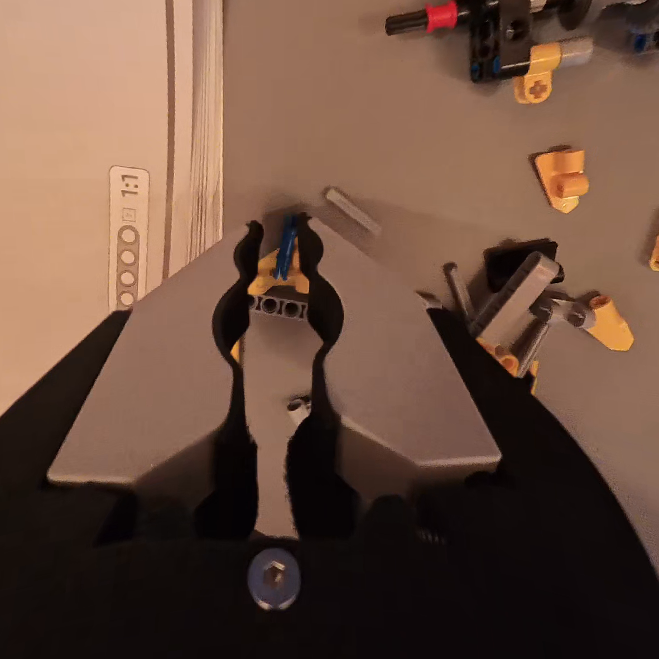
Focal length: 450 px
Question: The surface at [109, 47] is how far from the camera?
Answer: It's roughly 0.116 m from the lens.

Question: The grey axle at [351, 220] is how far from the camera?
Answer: It's roughly 0.158 m from the lens.

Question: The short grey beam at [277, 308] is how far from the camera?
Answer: It's roughly 0.164 m from the lens.

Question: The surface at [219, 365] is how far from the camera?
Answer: It's roughly 0.081 m from the lens.

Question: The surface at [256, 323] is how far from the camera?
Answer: It's roughly 0.173 m from the lens.

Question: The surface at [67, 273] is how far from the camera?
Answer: It's roughly 0.155 m from the lens.

